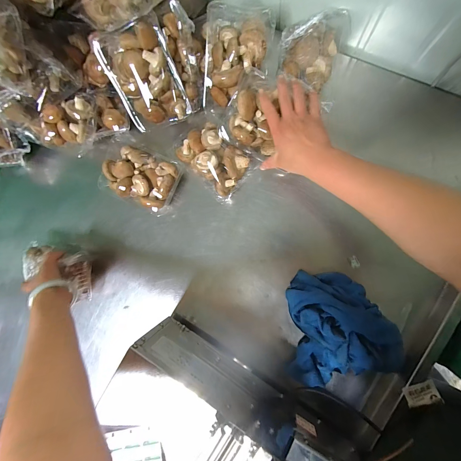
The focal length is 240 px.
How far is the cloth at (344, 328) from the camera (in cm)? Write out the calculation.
Edge pixels: (293, 359), (404, 359)
True size ≈ 21.6 cm
Size in the image = 404 − 293 = 111 px
Depth = focal length × true size ÷ size in the image = 240 × 21.6 ÷ 111 = 46.7 cm
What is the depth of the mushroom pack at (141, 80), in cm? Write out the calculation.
Edge pixels: (133, 20), (174, 123)
True size ≈ 20.7 cm
Size in the image = √((174 − 133)² + (123 − 20)²) = 111 px
Depth = focal length × true size ÷ size in the image = 240 × 20.7 ÷ 111 = 44.8 cm
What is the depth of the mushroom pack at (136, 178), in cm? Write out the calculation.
Edge pixels: (103, 161), (175, 192)
True size ≈ 17.2 cm
Size in the image = √((175 − 103)² + (192 − 161)²) = 78 px
Depth = focal length × true size ÷ size in the image = 240 × 17.2 ÷ 78 = 52.9 cm
